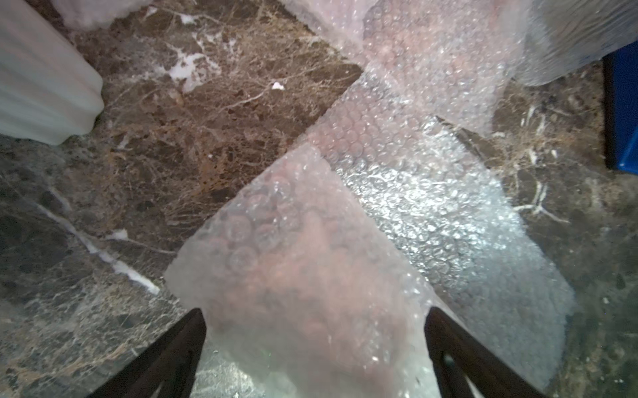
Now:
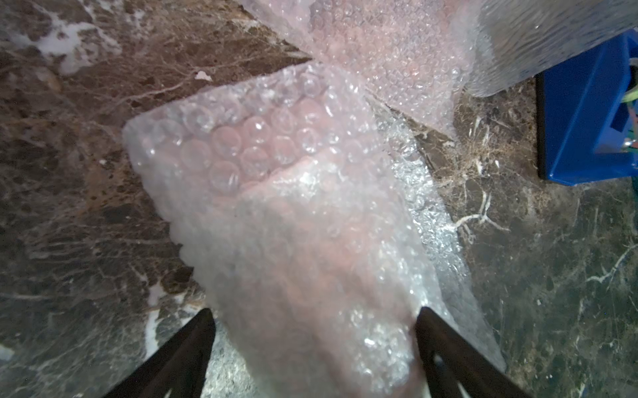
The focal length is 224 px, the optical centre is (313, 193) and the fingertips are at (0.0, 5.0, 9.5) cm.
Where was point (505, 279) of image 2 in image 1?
[564, 272]
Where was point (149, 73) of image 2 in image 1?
[239, 87]
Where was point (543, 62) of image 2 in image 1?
[607, 45]
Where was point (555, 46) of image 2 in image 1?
[620, 28]
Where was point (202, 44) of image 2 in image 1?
[277, 61]
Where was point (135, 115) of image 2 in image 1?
[231, 120]
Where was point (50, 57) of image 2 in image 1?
[176, 81]
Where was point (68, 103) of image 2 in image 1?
[188, 113]
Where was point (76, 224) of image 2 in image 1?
[194, 201]
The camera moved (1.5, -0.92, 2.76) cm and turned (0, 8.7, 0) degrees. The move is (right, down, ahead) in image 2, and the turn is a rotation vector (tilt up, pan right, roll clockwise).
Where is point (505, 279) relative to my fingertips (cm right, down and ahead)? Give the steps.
Same point in image 1: (564, 272)
Lens distortion: small
Corrected for the turn = (564, 272) rotated by (0, -8.7, 0) degrees = (498, 261)
Shift in y = 261 - 279 = -18 px
Pixels from centre = 261 - 193 = 68 px
Depth = (focal length · move down - pixels from centre · move ahead) / shift = (224 · (-0.92) - 68 · 2.76) / (-18) = (-206.08 - 187.68) / (-18) = -393.76 / (-18) = 21.9 cm
Right of the camera ≈ 18.9 cm
Down from the camera ≈ 7.9 cm
From the fingertips = (right, down, depth) - fingertips = (18.9, 7.9, 21.9) - (0.0, 5.0, 9.5) = (18.9, 2.9, 12.4) cm
Between the fingers? no
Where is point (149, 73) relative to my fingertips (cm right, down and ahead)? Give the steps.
Same point in image 1: (239, 87)
Lens distortion: small
Corrected for the turn = (239, 87) rotated by (0, -8.7, 0) degrees = (199, 80)
Shift in x = 199 - 149 = 50 px
Pixels from centre = 199 - 313 = -114 px
Depth = (focal length · move right - pixels from centre · move ahead) / shift = (224 · 1.5 - (-114) · 2.76) / 50 = (336 - (-314.64)) / 50 = 650.64 / 50 = 13.0 cm
Right of the camera ≈ -9.6 cm
Down from the camera ≈ -6.6 cm
From the fingertips = (right, down, depth) - fingertips = (-9.6, -6.6, 13.0) - (0.0, 5.0, 9.5) = (-9.6, -11.6, 3.5) cm
Between the fingers? no
